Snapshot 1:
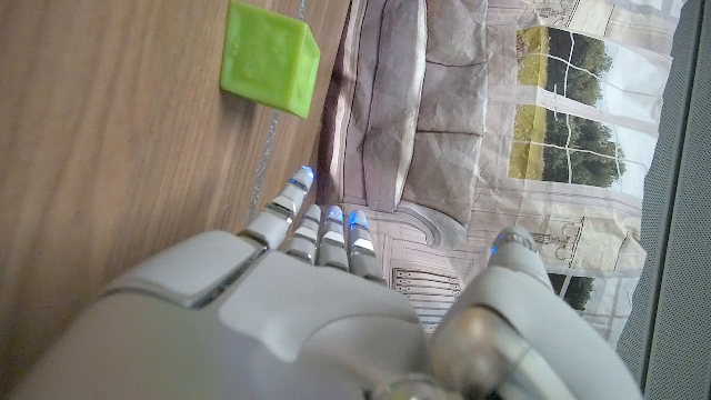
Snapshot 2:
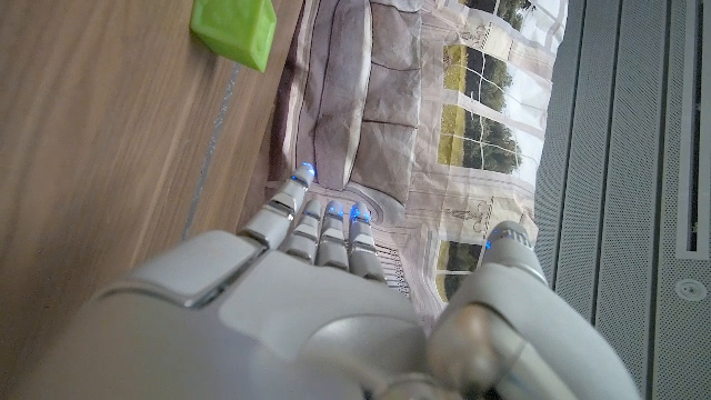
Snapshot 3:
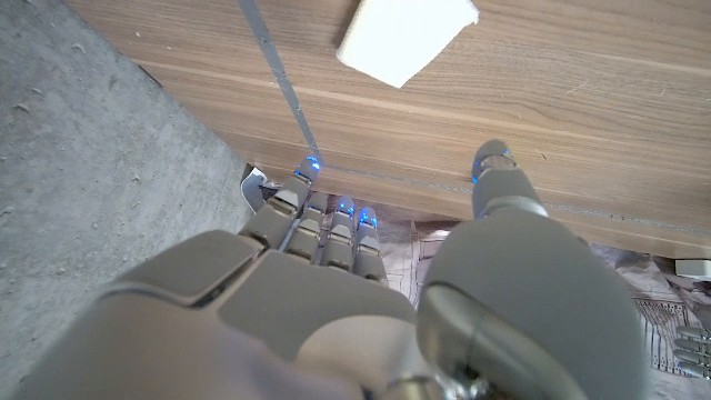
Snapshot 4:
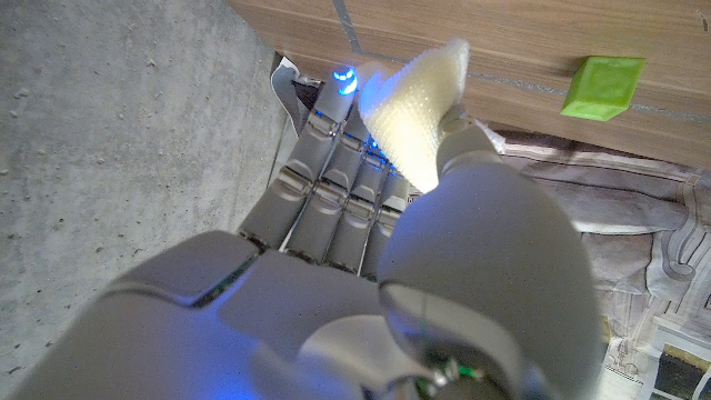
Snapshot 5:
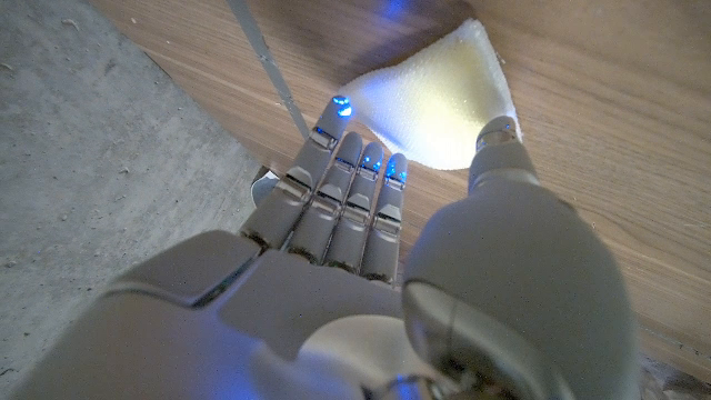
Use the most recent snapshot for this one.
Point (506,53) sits 11.0 cm from the camera.
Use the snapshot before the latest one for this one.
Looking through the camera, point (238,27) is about 47.7 cm away.
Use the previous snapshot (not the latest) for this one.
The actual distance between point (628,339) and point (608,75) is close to 77.3 cm.
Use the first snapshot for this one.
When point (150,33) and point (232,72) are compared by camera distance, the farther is point (232,72).
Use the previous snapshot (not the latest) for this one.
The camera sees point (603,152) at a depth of 64.4 cm.
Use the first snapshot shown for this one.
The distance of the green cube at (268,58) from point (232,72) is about 2.7 cm.
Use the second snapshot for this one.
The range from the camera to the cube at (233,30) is 21.8 cm.
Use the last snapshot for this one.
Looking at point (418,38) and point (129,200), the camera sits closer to point (418,38).
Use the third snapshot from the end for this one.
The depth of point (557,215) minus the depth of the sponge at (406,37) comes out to 38.7 cm.
